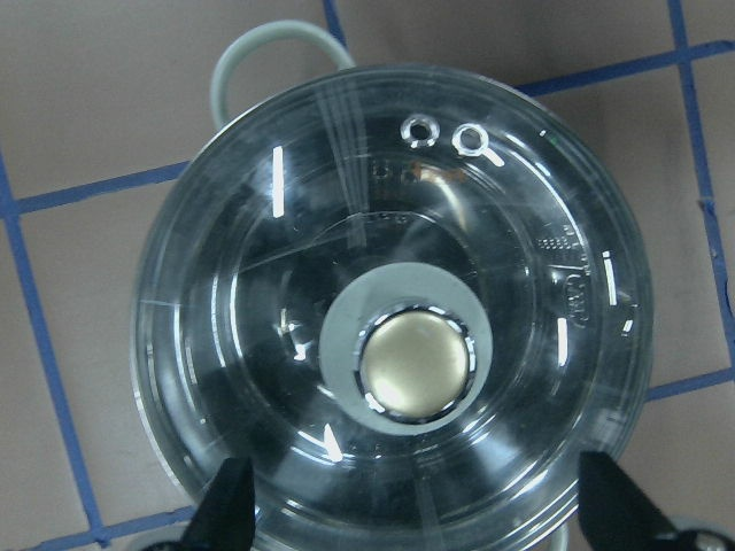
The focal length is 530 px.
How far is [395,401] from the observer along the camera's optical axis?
186 millimetres

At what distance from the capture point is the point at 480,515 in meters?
0.261

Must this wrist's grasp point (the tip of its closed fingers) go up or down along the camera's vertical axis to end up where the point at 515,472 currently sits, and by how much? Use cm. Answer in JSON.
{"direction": "down", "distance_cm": 4.0}

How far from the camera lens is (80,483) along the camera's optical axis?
1.233 feet

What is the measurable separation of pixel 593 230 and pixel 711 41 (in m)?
0.238

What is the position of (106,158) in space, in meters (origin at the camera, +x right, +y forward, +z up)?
(-0.181, 0.361, 0.079)

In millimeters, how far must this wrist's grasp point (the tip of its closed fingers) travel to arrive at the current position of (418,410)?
29

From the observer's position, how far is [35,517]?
1.232 feet

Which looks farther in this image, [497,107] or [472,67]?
[472,67]

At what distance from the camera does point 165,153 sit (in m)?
0.362

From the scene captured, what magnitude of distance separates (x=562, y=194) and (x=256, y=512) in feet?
0.680

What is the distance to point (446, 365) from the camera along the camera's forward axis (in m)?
0.186

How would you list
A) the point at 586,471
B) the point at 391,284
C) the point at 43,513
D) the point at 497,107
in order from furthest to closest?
1. the point at 43,513
2. the point at 497,107
3. the point at 391,284
4. the point at 586,471

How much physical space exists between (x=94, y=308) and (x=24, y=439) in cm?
10.6

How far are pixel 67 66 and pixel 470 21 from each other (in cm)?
27.5

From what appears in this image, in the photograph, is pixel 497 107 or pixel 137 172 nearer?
pixel 497 107

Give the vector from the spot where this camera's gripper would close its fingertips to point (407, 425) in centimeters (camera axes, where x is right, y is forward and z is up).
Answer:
(0.1, 3.2, 0.4)

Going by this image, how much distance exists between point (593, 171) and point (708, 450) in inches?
11.09

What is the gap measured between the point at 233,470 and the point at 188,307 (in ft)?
0.424

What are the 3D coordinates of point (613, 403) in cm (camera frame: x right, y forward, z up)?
(11.5, 25.3, -6.2)

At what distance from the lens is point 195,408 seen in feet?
0.822

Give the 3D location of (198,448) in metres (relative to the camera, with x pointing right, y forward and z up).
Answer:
(-0.082, 0.249, -0.081)

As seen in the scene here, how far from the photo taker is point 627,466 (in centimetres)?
39.6

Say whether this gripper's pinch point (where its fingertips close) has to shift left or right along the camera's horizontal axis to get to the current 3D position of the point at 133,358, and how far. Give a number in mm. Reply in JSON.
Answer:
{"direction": "left", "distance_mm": 119}

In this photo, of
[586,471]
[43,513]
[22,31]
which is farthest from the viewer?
[43,513]

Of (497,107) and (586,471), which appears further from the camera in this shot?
(497,107)

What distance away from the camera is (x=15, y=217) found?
1.183 feet
